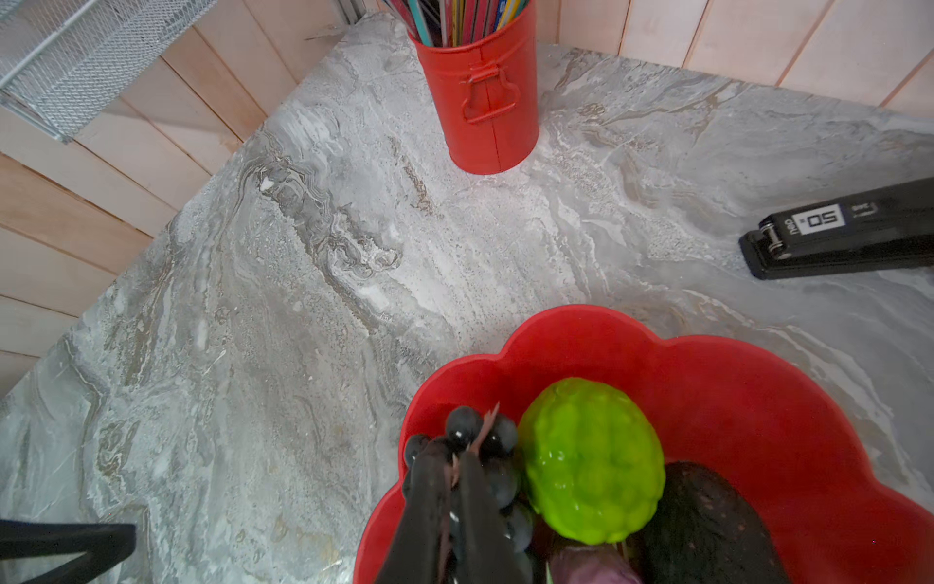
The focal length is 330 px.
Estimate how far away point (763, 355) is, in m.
0.157
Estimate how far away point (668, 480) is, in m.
0.158
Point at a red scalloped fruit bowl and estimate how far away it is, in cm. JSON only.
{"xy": [737, 412], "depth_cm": 16.8}
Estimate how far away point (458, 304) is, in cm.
26.9
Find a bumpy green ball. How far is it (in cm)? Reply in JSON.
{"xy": [588, 441], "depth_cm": 14.7}
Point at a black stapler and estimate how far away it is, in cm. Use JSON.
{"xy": [835, 240], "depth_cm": 18.4}
